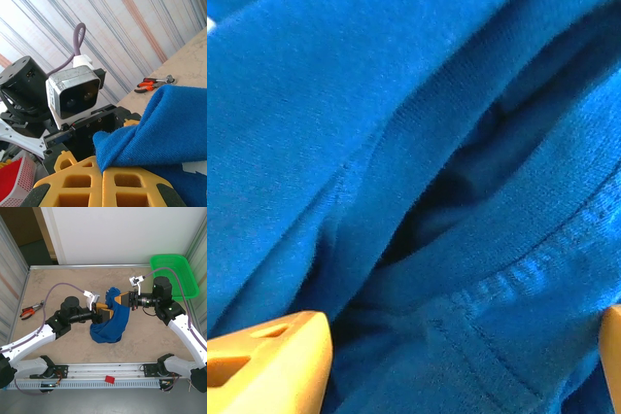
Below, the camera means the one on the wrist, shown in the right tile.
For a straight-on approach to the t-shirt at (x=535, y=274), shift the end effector 0.6 in to the right and 0.7 in up.
